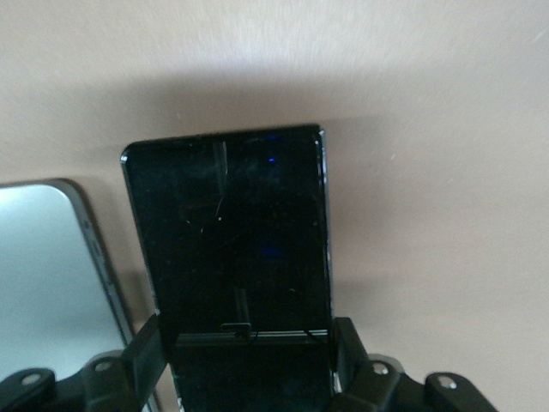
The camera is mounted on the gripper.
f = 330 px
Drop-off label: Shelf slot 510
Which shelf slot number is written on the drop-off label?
The label says shelf slot 510.
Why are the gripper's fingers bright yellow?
They're actually black.
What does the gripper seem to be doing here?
It seems to be grasping or lining up with a flat, dark rectangular device.
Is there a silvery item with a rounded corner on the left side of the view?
Yes, there is.
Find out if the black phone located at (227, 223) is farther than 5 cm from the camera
Yes.
